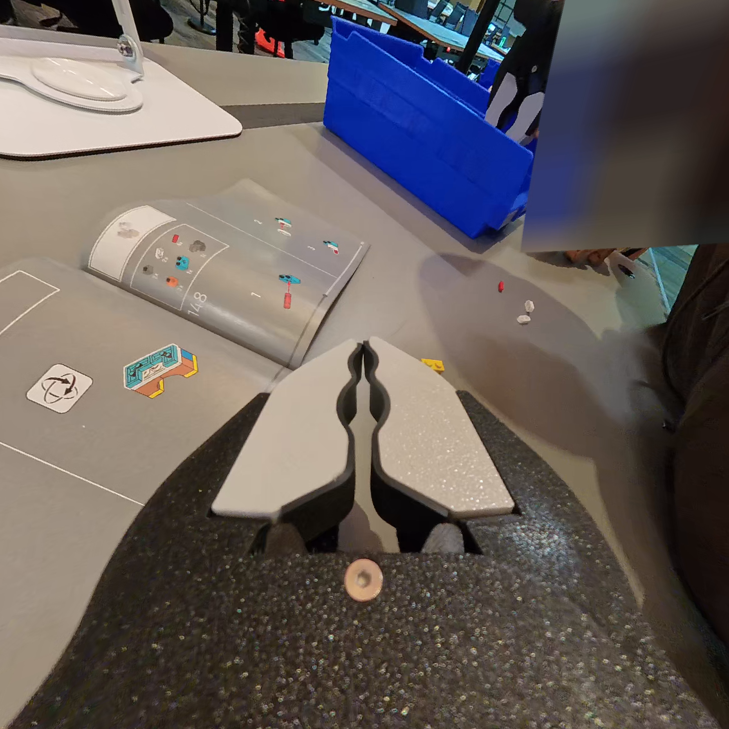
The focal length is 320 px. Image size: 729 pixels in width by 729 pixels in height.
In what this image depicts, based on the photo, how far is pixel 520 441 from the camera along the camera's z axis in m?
0.079

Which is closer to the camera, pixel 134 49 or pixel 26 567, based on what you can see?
pixel 26 567

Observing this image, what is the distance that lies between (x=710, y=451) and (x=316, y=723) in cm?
30.1

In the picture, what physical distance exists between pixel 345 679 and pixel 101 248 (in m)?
0.209

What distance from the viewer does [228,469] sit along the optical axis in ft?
0.237

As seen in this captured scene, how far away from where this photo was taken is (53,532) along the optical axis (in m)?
0.110

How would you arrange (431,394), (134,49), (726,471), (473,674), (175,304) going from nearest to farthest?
1. (473,674)
2. (431,394)
3. (175,304)
4. (726,471)
5. (134,49)

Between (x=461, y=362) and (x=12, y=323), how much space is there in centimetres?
25.1

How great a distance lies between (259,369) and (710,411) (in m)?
0.307

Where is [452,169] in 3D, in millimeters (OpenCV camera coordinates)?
(100, -222, 359)

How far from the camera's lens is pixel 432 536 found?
0.193ft

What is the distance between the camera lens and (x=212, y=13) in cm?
311.0

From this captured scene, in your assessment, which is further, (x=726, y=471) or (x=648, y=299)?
(x=648, y=299)

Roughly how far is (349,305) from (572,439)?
0.202m

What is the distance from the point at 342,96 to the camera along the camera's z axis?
39.2 centimetres

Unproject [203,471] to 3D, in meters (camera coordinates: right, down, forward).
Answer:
(-0.037, 0.024, 0.072)

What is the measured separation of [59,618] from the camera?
10.1cm

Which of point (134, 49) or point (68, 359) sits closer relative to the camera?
point (68, 359)

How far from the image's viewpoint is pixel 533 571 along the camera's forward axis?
0.054 metres

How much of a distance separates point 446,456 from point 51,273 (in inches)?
7.29

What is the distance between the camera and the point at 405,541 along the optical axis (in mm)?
157

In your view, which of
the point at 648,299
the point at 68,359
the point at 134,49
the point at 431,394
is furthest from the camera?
the point at 648,299

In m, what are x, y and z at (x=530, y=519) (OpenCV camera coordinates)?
(0.033, 0.031, 0.062)
